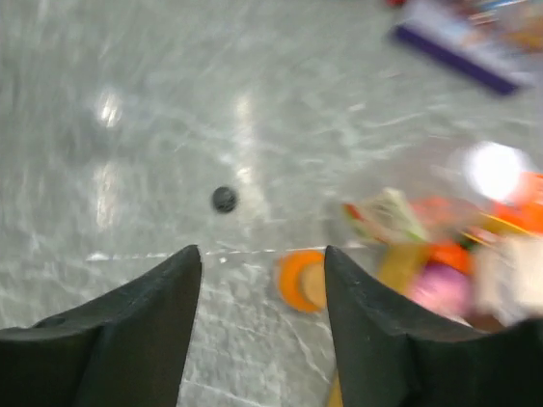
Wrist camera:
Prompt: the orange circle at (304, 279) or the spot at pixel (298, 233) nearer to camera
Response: the orange circle at (304, 279)

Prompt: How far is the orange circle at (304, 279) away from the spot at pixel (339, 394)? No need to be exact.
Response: about 0.18 metres

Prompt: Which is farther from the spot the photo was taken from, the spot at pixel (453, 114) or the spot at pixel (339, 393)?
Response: the spot at pixel (453, 114)

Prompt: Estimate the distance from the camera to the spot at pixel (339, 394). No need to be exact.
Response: about 0.42 metres

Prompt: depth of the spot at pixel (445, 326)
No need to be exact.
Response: about 0.07 metres

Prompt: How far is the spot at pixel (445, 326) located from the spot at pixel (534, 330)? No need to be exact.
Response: about 0.04 metres

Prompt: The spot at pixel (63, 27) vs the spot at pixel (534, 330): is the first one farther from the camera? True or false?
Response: true

